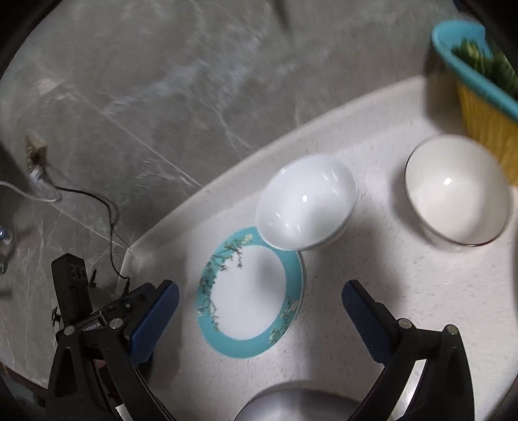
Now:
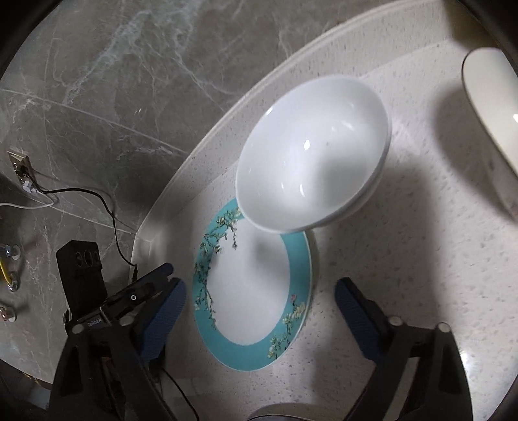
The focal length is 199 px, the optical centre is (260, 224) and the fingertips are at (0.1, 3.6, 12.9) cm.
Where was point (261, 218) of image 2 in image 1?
[273, 240]
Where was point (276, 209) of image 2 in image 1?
[282, 236]
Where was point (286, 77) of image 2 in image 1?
[294, 143]
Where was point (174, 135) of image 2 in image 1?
[196, 169]
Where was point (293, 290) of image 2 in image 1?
[289, 293]
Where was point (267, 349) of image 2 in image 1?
[267, 338]
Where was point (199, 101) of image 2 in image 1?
[224, 148]
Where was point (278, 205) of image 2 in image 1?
[283, 234]
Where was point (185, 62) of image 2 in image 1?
[224, 115]
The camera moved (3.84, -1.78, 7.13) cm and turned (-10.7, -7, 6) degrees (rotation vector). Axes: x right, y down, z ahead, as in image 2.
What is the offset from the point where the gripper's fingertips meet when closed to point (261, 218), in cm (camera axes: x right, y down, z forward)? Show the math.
In image 1: (273, 240)
Lens distortion: small
Without the rotation = (273, 240) rotated by (10.7, 7, -6) degrees = (298, 200)
Shift in x = 298 - 261 = 37 px
Pixels from centre = 298 - 260 = 38 px
Depth = (focal length · move right - pixels from centre · move ahead) / shift = (199 · 3.84 - 38 · 7.13) / 37 = (764.16 - 270.94) / 37 = 493.22 / 37 = 13.3 cm
Right of the camera = (x - centre x) · depth / focal length = (261 - 260) · 13.3 / 199 = 0.1 cm
Down from the camera = (y - centre y) · depth / focal length = (218 - 224) · 13.3 / 199 = -0.4 cm
Offset = (right, down, depth) - fingertips = (0.1, -0.4, 13.3) - (0.1, 3.6, 12.9) = (0.0, -4.0, 0.4) cm
If I closed now, would that point be between the fingertips? no
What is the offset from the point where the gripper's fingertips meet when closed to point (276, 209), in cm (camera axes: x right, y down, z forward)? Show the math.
In image 1: (282, 236)
Lens distortion: small
Without the rotation = (282, 236) rotated by (10.7, 7, -6) degrees = (307, 195)
Shift in x = 307 - 276 = 31 px
Pixels from centre = 307 - 260 = 47 px
Depth = (focal length · move right - pixels from centre · move ahead) / shift = (199 · 3.84 - 47 · 7.13) / 31 = (764.16 - 335.11) / 31 = 429.05 / 31 = 13.8 cm
Right of the camera = (x - centre x) · depth / focal length = (276 - 260) · 13.8 / 199 = 1.1 cm
Down from the camera = (y - centre y) · depth / focal length = (209 - 224) · 13.8 / 199 = -1.0 cm
Offset = (right, down, depth) - fingertips = (1.1, -1.0, 13.8) - (0.1, 3.6, 12.9) = (1.0, -4.6, 0.9) cm
If I closed now, would that point be between the fingertips? no
